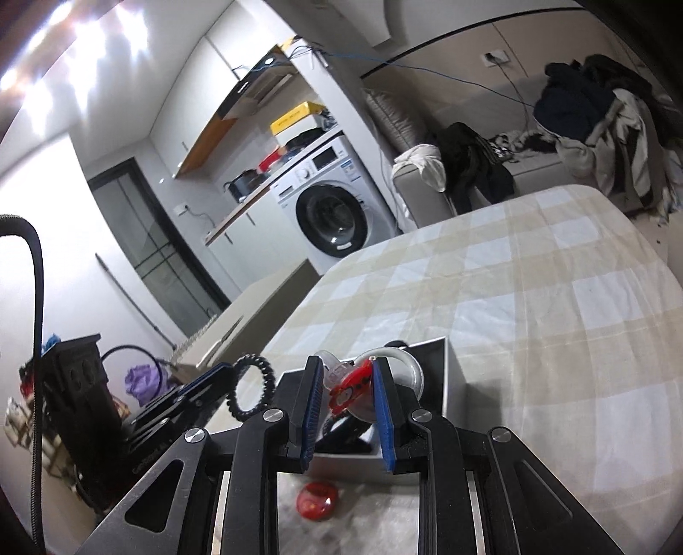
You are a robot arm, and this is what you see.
Answer this for the image: pixel (134, 313) closer to the camera than the box at pixel (453, 384)? Return a boolean. -> false
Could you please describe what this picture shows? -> A black gripper is held over an open box on a table with a checked cover, in a room with a washing machine, white cabinets and a sofa piled with clothes.
I'd like to know the distance between pixel (246, 84) and the box at pixel (453, 384). Measure in metres. Roughly is fine. -> 2.1 m
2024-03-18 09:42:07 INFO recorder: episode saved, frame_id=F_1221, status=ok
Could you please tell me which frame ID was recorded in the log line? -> The frame ID in the log line is F_1221.
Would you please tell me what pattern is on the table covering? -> Beige and white checks
For this image, determine the depth of pixel (205, 169). Measure in metres. Roughly is fine. -> 2.4 m
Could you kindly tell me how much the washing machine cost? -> Sorry, I can't tell from the photo.
